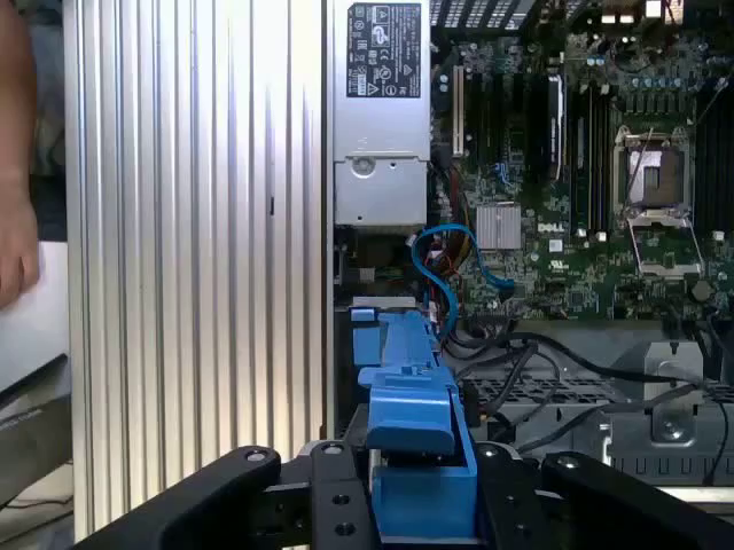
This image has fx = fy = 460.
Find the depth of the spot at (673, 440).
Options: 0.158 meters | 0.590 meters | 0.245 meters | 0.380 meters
0.380 meters
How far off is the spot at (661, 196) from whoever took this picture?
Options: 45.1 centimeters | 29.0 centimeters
45.1 centimeters
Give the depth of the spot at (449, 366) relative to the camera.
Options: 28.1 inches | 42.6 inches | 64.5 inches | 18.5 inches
18.5 inches
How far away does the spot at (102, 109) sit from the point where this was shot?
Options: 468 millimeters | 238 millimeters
468 millimeters
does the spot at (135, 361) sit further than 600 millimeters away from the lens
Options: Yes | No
No
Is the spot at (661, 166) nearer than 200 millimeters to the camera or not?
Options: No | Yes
No
